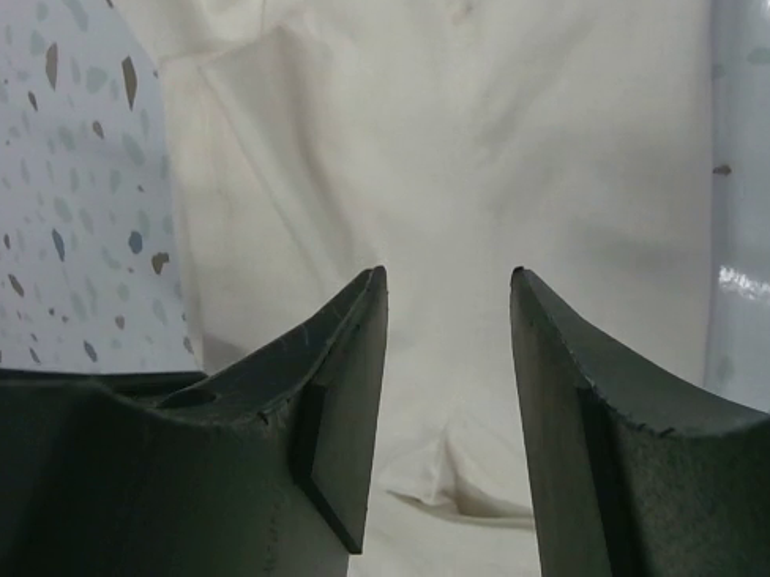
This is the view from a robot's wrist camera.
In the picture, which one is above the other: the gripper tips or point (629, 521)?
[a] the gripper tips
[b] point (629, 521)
a
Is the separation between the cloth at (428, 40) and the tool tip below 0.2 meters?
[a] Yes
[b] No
a
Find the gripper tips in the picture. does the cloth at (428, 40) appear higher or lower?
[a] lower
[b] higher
b
